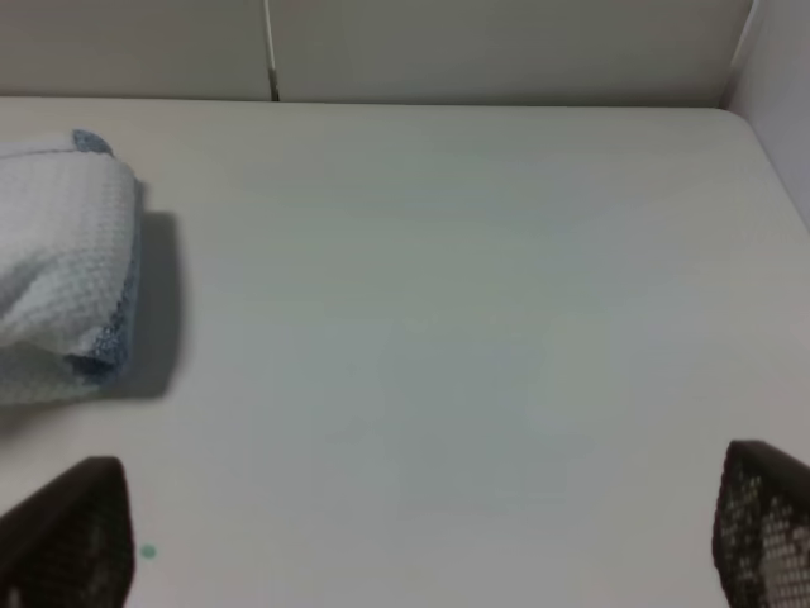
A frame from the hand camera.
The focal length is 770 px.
Input: Along the tool's pointing axis, how far past the tip is the towel at (58, 259) in m? Digits only.
Output: 0.308
Input: In which direction and by how much should the end effector translate sideways to align with the towel at (58, 259) in m?
Output: 0.184 left
